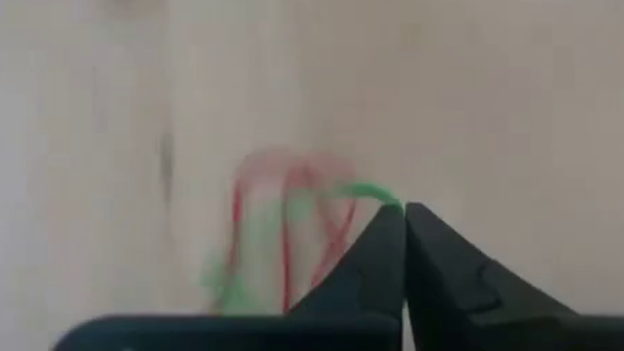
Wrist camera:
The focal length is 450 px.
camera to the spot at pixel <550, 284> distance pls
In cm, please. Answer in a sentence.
In this image, the depth of the spot at pixel <550, 284> is roughly 13.0 cm.
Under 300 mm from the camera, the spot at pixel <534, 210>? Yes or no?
yes
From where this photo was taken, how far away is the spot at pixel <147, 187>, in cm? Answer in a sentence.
From where the picture was taken, the spot at pixel <147, 187> is about 14.9 cm away.
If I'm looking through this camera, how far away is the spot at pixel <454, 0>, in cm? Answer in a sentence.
In camera coordinates, the spot at pixel <454, 0> has a depth of 16.3 cm.
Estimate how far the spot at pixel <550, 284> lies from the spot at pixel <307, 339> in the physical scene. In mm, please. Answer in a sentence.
A string stretched from the spot at pixel <307, 339> to the spot at pixel <550, 284> would measure 122 mm.
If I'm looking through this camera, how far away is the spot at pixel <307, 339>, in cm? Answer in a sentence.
Relative to the camera, the spot at pixel <307, 339> sits at a depth of 3.5 cm.
